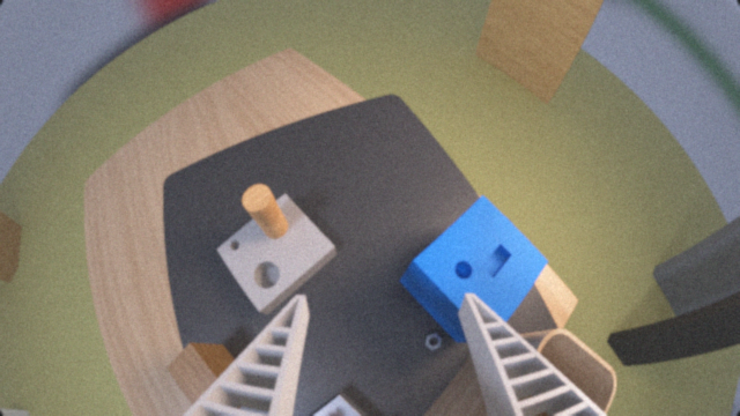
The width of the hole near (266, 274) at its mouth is 1.2 in.
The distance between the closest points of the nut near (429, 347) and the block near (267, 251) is 5.3 in.
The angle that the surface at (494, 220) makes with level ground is 0°.
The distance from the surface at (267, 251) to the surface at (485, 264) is 8.6 in.
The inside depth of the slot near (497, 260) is 0.4 in.
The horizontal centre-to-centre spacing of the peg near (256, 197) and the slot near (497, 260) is 8.7 in.
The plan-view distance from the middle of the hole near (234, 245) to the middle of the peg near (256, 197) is 2.1 in.
